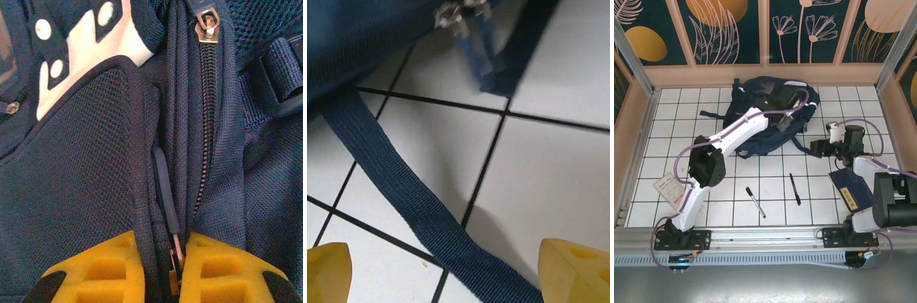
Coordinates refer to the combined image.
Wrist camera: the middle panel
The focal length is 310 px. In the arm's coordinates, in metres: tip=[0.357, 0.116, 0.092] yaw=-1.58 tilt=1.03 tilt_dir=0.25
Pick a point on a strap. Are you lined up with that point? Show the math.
Strap: at (397, 188)
Going straight down, the gripper lands at: (503, 279)
Error right in the image ≈ -0.049 m
Error up in the image ≈ 0.049 m
Image right, in the arm's axes = (cos(yaw), sin(yaw)) = (cos(-1.58), sin(-1.58)) = (-0.009, -1.000)
Image up, in the arm's axes = (-sin(yaw), cos(yaw)) = (1.000, -0.009)
Move = error right * image right + error up * image up = -0.049 * (-0.009, -1.000) + 0.049 * (1.000, -0.009) = (0.049, 0.049) m
New position = tip + move = (0.357, 0.116) + (0.049, 0.049) = (0.406, 0.165) m
Distance to move = sqrt(0.049^2 + 0.049^2) = 0.069 m
Lined up (within 0.02 m)? 0.069 >= 0.02, so no
